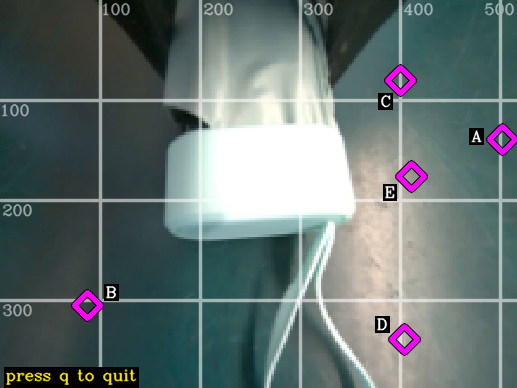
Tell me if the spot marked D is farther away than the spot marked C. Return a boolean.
False

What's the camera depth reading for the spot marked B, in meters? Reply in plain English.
The z-distance from the camera to the spot marked B is 0.08 m.

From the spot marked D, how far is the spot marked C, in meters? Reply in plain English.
distance from the spot marked D to the spot marked C is roughly 0.10 m

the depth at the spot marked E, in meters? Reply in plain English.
As far as I can tell, the spot marked E is 0.09 m from the camera.

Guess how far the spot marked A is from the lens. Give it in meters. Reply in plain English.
The distance between the camera and the spot marked A comes out to 0.09 m.

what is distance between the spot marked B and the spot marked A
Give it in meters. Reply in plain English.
The 3D distance between the spot marked B and the spot marked A comes to 0.18 m.

